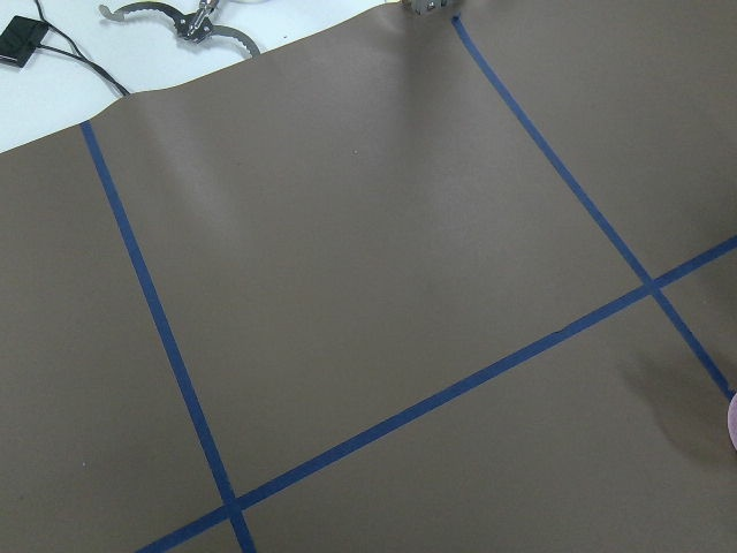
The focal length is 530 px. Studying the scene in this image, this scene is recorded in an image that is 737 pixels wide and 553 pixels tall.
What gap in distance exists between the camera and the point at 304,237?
19.51 inches

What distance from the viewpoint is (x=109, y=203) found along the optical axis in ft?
1.662

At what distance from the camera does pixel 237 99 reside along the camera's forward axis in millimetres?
550

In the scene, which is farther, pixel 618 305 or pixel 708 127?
pixel 708 127

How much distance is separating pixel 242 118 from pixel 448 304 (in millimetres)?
280

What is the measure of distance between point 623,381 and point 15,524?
19.63 inches

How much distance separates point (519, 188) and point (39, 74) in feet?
2.041

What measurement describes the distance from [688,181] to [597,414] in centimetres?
25.3

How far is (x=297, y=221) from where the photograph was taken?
50.2cm

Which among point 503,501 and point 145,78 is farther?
point 145,78

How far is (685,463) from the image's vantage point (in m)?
0.428

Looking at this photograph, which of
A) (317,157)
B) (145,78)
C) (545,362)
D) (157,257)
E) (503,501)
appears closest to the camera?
(503,501)

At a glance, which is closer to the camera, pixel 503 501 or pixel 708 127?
pixel 503 501

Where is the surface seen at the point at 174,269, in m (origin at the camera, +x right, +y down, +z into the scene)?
(-0.175, -0.009, 0.483)

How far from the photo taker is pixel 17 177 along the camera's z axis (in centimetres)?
51.5

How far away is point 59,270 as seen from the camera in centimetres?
48.2

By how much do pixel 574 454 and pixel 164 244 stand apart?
398mm

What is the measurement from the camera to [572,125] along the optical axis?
0.542m

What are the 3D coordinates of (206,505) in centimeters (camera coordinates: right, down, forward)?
(-12.5, 17.6, 41.4)

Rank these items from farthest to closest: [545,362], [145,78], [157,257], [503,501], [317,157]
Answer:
1. [145,78]
2. [317,157]
3. [157,257]
4. [545,362]
5. [503,501]

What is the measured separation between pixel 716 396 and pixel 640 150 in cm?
24.3

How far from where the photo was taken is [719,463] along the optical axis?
42.8 cm

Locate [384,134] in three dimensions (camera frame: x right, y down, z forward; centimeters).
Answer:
(1.6, -14.5, 53.6)
